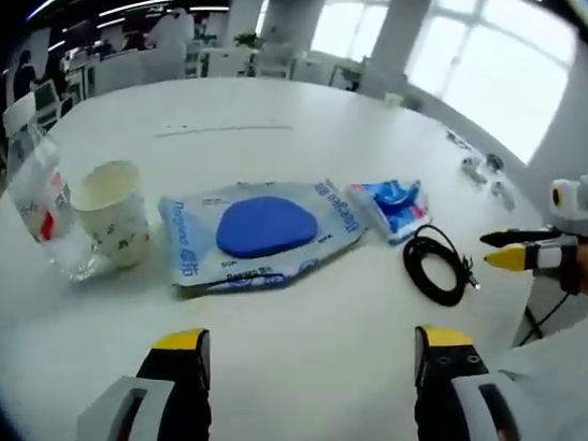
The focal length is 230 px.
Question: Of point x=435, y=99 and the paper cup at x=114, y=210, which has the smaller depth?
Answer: The closer one is the paper cup at x=114, y=210.

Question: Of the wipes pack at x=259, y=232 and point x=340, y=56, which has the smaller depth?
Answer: The closer one is the wipes pack at x=259, y=232.

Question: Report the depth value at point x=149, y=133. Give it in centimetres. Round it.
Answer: It's roughly 36 centimetres from the lens.

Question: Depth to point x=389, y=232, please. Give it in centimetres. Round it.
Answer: Its depth is about 27 centimetres.

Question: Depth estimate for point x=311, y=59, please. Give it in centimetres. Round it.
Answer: Roughly 267 centimetres.

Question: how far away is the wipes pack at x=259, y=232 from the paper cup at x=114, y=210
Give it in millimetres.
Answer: Estimated: 139 millimetres.

